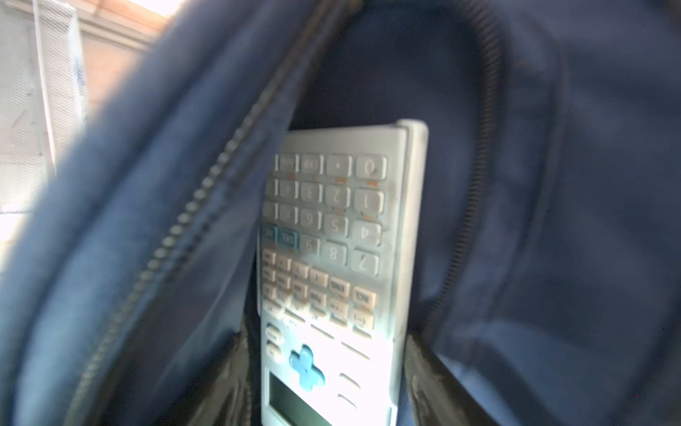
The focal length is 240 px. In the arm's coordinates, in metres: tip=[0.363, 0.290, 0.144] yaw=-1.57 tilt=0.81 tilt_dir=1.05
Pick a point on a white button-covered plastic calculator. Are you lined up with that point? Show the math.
White button-covered plastic calculator: pixel (337, 241)
Where the gripper would land if lowered straight down: (324, 342)
Gap right in the picture ~ 0.006 m
Gap up in the picture ~ 0.039 m
Picture right, in the arm's axes = (cos(yaw), sin(yaw)) = (cos(-1.57), sin(-1.57)) = (0.001, -1.000)
Picture up, in the arm's axes = (-sin(yaw), cos(yaw)) = (1.000, 0.001)
Move = gap right * picture right + gap up * picture up = 0.006 * (0.001, -1.000) + 0.039 * (1.000, 0.001) = (0.039, -0.006) m
Goal = tip + move = (0.363, 0.290) + (0.039, -0.006) = (0.402, 0.284) m
Distance to move = sqrt(0.039**2 + (-0.006)**2) = 0.039 m
Lined up (within 0.02 m)? 0.039 >= 0.02, so no
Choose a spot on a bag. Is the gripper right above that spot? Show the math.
Bag: pixel (542, 87)
Where the gripper would land if lowered straight down: (324, 342)
Gap right in the picture ~ 0.060 m
Gap up in the picture ~ 0.087 m
Picture right, in the arm's axes = (cos(yaw), sin(yaw)) = (cos(-1.57), sin(-1.57)) = (0.001, -1.000)
Picture up, in the arm's axes = (-sin(yaw), cos(yaw)) = (1.000, 0.001)
Move = gap right * picture right + gap up * picture up = 0.060 * (0.001, -1.000) + 0.087 * (1.000, 0.001) = (0.087, -0.060) m
Goal = tip + move = (0.363, 0.290) + (0.087, -0.060) = (0.450, 0.230) m
Distance to move = sqrt(0.087**2 + (-0.060)**2) = 0.106 m
Lined up (within 0.02 m)? 0.106 >= 0.02, so no
